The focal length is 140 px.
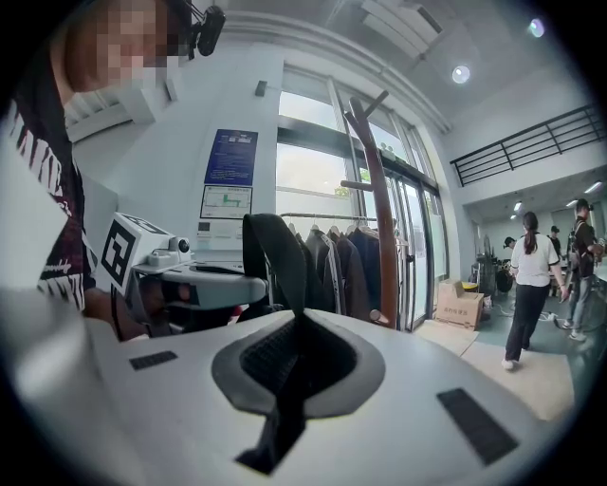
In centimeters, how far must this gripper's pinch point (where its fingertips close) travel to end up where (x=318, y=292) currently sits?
52.4

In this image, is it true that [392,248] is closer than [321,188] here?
Yes

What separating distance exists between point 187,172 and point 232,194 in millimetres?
351

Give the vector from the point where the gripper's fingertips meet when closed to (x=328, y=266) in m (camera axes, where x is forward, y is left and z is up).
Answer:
(0.570, -0.128, -0.066)

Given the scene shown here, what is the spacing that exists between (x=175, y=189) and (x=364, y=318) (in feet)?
4.341

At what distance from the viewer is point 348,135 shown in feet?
5.025

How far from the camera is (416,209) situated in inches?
80.08

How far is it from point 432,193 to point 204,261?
3.913 meters

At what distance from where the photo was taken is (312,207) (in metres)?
1.361

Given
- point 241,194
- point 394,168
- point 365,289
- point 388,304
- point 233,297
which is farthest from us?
point 394,168

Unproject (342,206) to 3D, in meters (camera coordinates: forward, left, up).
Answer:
(1.492, -0.424, 0.379)

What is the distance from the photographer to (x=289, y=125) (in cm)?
124.3

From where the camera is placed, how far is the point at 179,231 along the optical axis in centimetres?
67.0

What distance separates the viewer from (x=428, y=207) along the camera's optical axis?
7.259 feet

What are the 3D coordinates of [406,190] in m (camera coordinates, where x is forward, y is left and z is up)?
(1.881, -1.601, 0.799)

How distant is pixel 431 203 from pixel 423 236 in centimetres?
97.2

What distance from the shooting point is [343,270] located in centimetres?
72.5

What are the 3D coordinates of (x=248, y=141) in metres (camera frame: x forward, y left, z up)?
(0.835, 0.383, 0.688)

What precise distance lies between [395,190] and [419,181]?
38.35 inches

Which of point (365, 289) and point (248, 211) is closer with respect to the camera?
point (365, 289)

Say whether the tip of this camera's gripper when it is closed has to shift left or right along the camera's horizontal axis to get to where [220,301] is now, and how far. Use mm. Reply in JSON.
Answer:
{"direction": "left", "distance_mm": 77}

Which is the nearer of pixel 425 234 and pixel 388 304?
pixel 388 304

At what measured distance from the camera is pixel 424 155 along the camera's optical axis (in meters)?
2.592

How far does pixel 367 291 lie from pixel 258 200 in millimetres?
819

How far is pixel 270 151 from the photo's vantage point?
89.1 cm

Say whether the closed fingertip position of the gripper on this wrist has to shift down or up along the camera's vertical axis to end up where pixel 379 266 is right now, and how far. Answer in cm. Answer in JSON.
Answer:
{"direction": "down", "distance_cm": 8.5}

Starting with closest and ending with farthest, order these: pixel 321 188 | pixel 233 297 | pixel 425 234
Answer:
pixel 233 297 < pixel 321 188 < pixel 425 234
